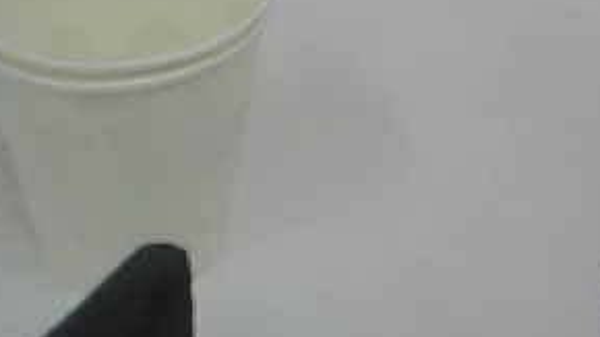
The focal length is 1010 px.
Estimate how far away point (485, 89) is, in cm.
36.0
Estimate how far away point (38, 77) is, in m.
0.22
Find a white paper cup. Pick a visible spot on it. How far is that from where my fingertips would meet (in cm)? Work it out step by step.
Where the fingertips would meet: pixel (402, 318), depth ~ 12.0 cm
White paper cup: pixel (114, 21), depth ~ 27.0 cm
Forward = object depth - fingertip depth = 27.0 - 12.0 = 15.0 cm
Right of the fingertips ~ -7.3 cm
Down from the fingertips ~ -4.0 cm
Straight-line distance = sqrt(forward**2 + right**2 + down**2) = sqrt(15.0**2 + (-7.3)**2 + (-4.0)**2) = 17.2 cm
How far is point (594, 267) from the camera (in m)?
0.30
